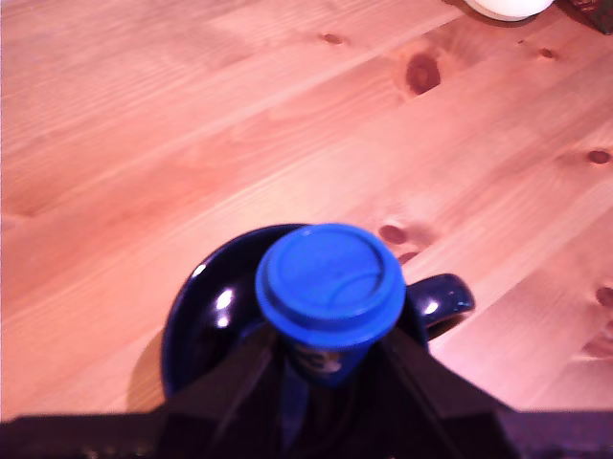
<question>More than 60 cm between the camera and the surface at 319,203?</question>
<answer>no</answer>
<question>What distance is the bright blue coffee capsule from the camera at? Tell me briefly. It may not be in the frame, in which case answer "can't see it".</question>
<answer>Roughly 9.2 cm from the viewpoint.</answer>
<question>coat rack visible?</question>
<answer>no</answer>
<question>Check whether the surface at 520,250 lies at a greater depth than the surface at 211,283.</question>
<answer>yes</answer>
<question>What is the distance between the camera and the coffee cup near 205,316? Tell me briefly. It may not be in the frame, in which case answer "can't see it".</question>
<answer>It's 14.9 cm away.</answer>
